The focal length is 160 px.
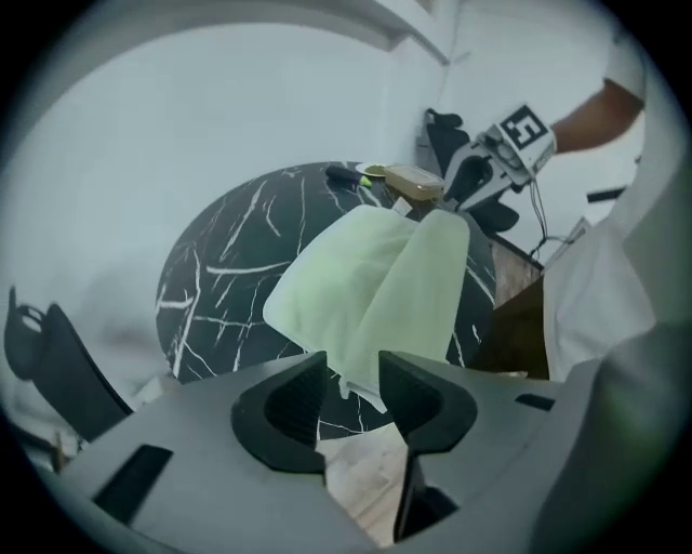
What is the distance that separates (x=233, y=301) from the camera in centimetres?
21.9

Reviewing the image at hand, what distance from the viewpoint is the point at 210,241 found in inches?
12.09

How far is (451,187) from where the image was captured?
223mm

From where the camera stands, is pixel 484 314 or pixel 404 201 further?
pixel 404 201

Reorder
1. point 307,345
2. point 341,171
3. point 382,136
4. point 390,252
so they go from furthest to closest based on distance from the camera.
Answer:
point 382,136 → point 341,171 → point 390,252 → point 307,345

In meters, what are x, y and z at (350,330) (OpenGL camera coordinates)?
(0.002, -0.067, -0.192)

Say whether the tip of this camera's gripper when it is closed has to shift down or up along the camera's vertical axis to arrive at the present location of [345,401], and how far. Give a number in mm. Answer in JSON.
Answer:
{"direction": "down", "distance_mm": 81}

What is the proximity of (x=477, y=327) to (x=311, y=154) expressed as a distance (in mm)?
872

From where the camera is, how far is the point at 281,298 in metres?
0.221

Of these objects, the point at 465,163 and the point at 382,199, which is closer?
the point at 465,163

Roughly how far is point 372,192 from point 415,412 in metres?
0.455

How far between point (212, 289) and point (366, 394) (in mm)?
285

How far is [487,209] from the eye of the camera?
82.4 centimetres

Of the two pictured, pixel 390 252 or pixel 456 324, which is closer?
pixel 456 324

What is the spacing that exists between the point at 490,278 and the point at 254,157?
81.2 centimetres

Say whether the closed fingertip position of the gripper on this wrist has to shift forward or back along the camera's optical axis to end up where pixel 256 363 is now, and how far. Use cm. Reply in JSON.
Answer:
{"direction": "forward", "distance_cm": 6.0}

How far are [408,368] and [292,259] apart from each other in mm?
245

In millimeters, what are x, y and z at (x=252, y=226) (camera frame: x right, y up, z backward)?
(-219, 110, -329)

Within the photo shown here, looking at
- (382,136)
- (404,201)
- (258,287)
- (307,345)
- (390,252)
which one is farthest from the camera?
(382,136)

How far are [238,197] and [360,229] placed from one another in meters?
0.431

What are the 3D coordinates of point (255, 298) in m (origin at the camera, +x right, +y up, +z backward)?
(-0.140, -0.034, -0.223)

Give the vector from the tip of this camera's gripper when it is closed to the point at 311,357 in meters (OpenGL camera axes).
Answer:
(-0.029, 0.007, 0.025)

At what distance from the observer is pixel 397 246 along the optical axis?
27.6 centimetres

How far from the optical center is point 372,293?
22.2cm

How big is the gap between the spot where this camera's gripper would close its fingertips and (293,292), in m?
0.148

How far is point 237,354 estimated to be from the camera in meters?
0.173

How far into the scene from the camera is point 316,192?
41.5 centimetres
